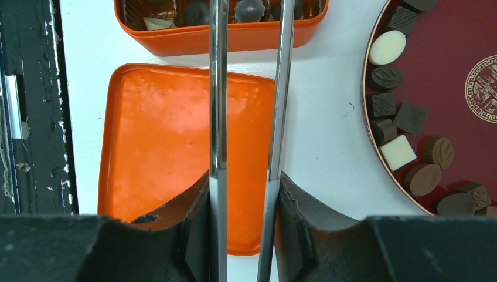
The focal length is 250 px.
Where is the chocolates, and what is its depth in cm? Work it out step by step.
Location: (410, 117)
Edge pixels: (404, 131), (415, 105)
Apparent span = √((415 − 404)² + (131 − 105)²) = 28 px
Real span ≈ 2.8 cm
Depth = focal length × real span / apparent span = 250 × 2.8 / 28 = 25.0 cm
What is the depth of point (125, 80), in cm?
27.2
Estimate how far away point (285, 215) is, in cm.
8.8
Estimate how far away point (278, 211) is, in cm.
10.6
